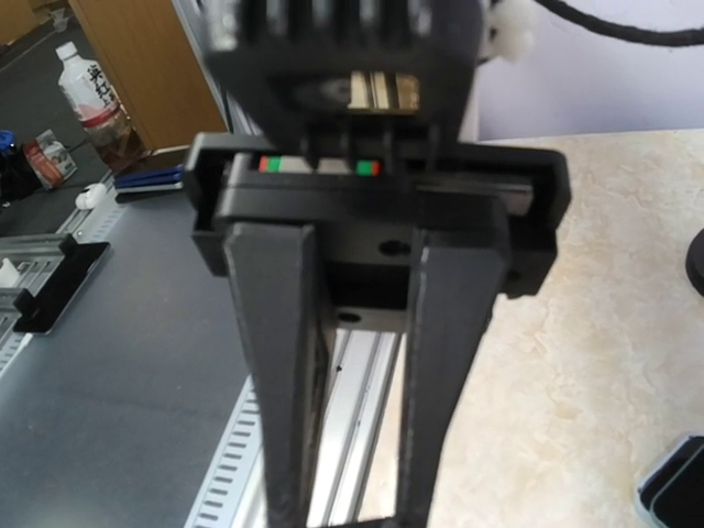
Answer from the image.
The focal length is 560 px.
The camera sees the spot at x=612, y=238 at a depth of 50.9 cm.
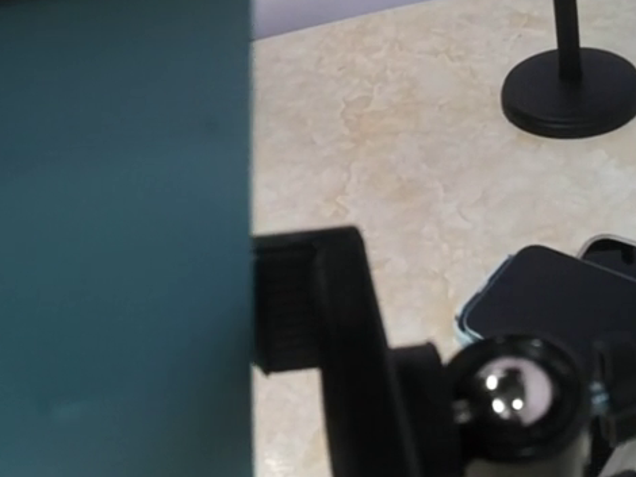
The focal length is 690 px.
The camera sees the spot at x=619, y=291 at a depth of 33.6 cm.
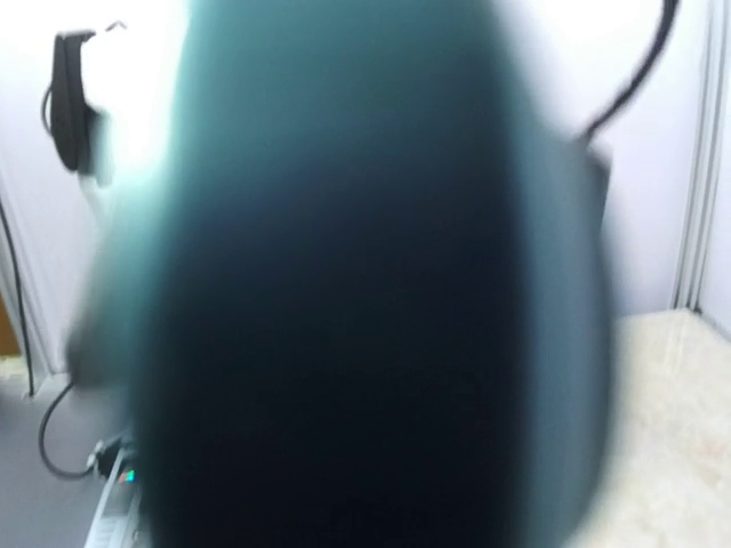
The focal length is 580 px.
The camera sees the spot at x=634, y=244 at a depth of 86.2 cm.
